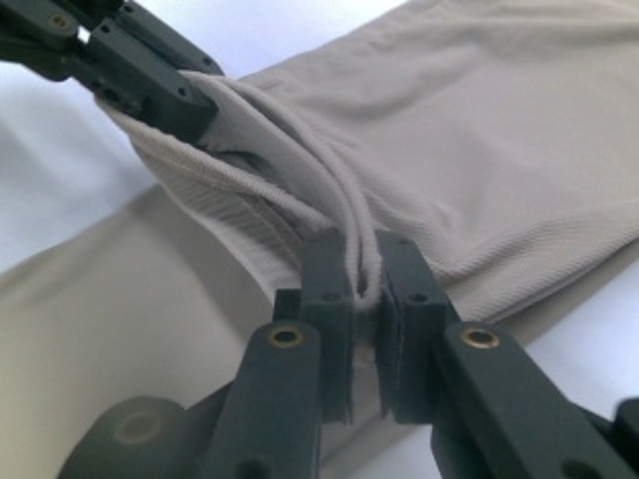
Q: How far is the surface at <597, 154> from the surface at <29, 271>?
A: 22.6 cm
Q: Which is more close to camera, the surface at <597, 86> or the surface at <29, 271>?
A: The surface at <29, 271>
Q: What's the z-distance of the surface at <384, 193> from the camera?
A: 16.5 cm
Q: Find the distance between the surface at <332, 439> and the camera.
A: 12.9 cm
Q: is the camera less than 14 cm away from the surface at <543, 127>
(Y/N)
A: N
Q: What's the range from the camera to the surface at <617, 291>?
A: 15.2 cm
